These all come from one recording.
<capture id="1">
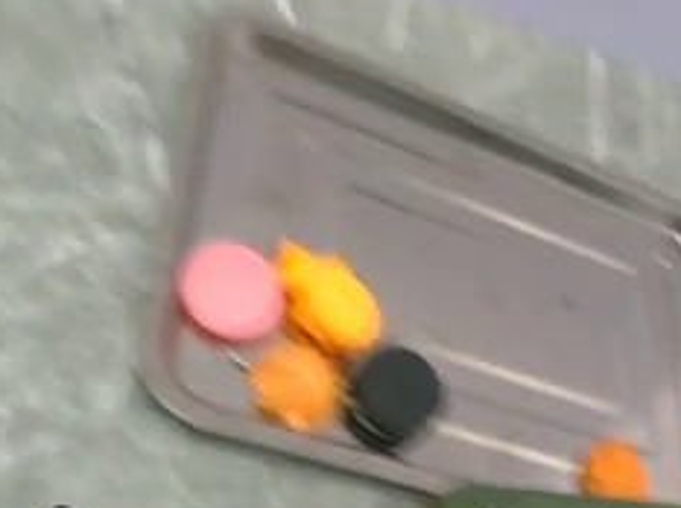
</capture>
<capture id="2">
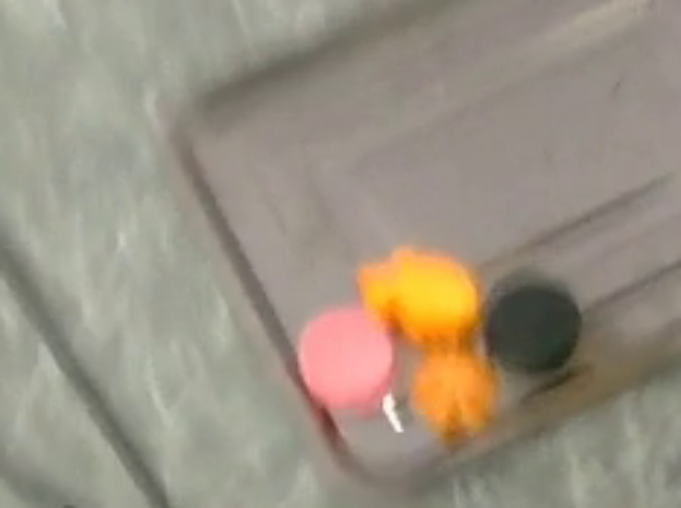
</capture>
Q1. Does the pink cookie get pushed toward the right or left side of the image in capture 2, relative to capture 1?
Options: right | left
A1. right

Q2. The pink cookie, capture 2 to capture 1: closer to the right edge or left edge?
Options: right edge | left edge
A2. left edge

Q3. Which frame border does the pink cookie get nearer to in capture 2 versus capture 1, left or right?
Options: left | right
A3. right

